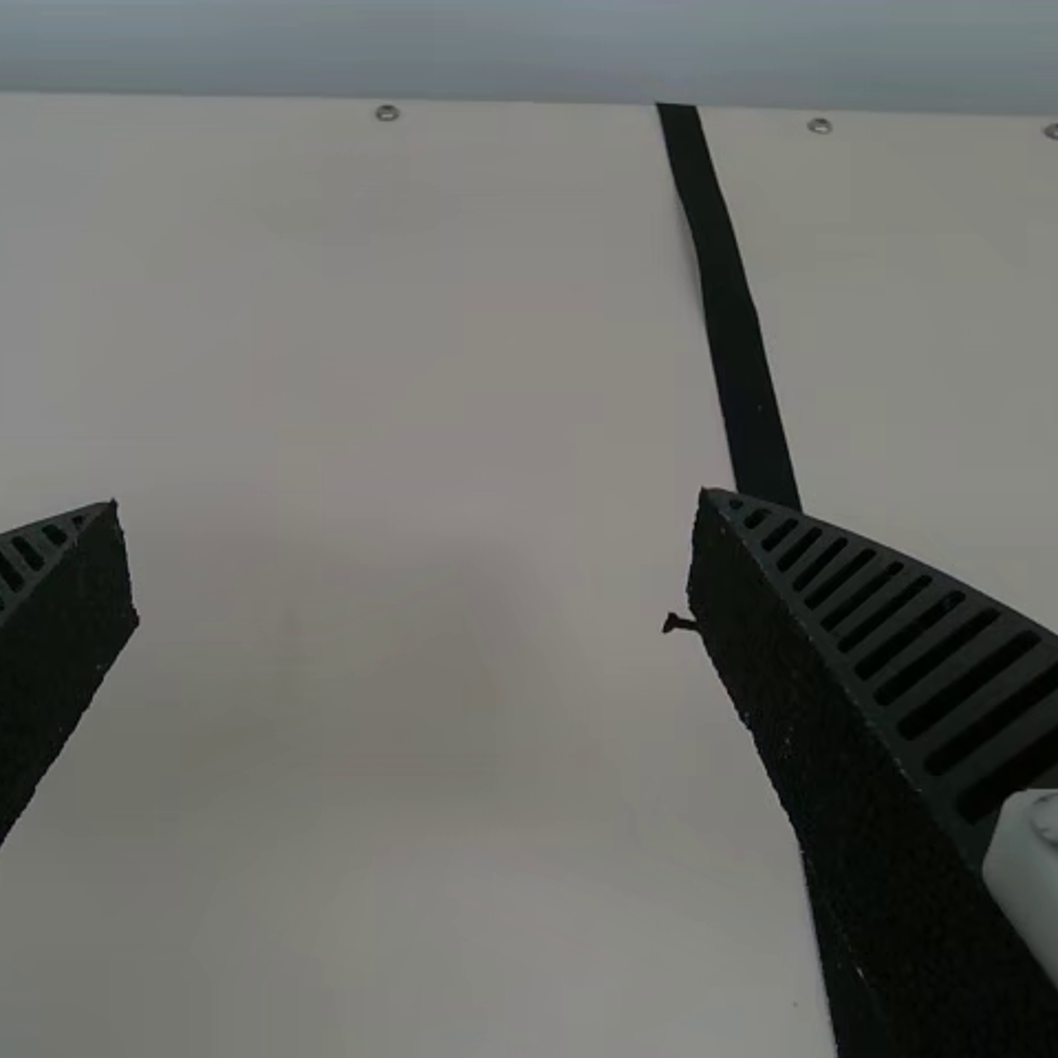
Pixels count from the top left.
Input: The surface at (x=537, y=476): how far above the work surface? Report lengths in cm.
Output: 0.0 centimetres
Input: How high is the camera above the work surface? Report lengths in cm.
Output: 27.2 centimetres
